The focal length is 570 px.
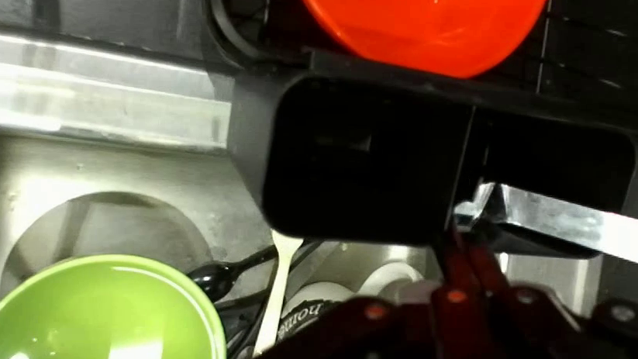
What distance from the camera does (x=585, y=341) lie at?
0.098m

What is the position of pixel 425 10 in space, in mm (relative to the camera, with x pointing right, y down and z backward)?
(56, -88, -298)

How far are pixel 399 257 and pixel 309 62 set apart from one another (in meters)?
0.325

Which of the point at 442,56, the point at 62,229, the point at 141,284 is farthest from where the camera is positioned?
the point at 62,229

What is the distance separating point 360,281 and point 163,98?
0.843 feet

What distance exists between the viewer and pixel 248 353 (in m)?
0.468

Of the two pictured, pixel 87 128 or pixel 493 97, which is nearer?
pixel 493 97

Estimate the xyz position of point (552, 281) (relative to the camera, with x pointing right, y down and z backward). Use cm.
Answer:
(17.1, 7.5, -40.3)

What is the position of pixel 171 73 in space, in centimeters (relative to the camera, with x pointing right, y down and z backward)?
(-7.6, -5.5, -30.4)

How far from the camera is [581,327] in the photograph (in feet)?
0.384

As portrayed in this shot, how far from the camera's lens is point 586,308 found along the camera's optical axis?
0.410 m

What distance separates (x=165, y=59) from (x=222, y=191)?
0.169 metres

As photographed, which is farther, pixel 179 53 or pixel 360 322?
pixel 179 53

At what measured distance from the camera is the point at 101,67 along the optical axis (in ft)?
0.954

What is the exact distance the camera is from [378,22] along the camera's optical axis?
0.945 ft

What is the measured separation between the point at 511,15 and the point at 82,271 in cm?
28.0

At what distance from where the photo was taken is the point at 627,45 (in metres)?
0.368

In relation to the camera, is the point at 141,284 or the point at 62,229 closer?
the point at 141,284

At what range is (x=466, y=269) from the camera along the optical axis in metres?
0.139

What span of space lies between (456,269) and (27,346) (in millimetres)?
318

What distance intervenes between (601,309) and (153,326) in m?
0.342

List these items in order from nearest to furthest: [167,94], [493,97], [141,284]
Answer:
[493,97]
[167,94]
[141,284]

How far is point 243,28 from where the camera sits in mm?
280
